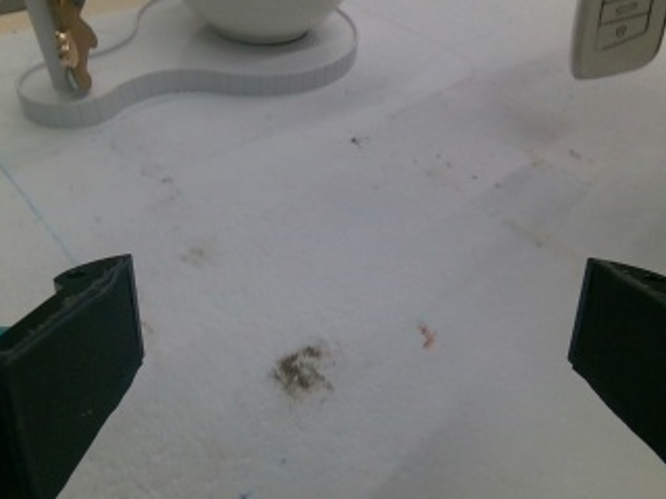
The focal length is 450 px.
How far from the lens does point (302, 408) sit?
0.547ft

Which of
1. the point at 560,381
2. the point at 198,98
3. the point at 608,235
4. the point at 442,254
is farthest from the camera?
the point at 198,98

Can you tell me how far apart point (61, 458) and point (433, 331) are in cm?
15.7

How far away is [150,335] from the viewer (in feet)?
0.582

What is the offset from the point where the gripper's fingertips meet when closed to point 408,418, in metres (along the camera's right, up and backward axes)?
(0.024, -0.056, -0.056)

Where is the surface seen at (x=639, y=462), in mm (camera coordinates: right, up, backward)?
(113, -79, -171)

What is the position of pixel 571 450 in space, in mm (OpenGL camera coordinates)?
(88, -74, -170)

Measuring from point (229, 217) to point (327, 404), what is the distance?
0.349ft

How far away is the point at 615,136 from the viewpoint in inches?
12.88

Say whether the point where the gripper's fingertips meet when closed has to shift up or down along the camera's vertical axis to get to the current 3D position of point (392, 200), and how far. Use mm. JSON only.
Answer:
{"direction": "up", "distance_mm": 34}

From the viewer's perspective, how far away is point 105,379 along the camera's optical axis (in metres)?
0.076

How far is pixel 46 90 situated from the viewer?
254mm

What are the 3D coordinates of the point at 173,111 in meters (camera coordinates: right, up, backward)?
(-0.101, 0.087, -0.280)

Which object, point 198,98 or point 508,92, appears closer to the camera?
point 198,98

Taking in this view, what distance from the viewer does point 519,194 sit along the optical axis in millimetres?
268

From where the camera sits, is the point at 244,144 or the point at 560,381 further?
the point at 244,144

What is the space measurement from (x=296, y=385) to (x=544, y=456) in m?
0.094

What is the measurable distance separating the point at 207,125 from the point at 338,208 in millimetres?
103

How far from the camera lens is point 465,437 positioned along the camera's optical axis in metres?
0.168

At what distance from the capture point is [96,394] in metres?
0.074

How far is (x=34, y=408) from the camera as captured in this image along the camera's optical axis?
5.8cm

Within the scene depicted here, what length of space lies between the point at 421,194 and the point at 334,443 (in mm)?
148

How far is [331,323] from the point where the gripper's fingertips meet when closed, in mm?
83

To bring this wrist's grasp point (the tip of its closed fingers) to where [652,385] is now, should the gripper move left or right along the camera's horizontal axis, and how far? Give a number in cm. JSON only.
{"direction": "right", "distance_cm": 5.1}

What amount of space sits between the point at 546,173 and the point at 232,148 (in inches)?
7.60

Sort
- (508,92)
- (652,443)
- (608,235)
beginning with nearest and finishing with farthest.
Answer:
(652,443), (608,235), (508,92)
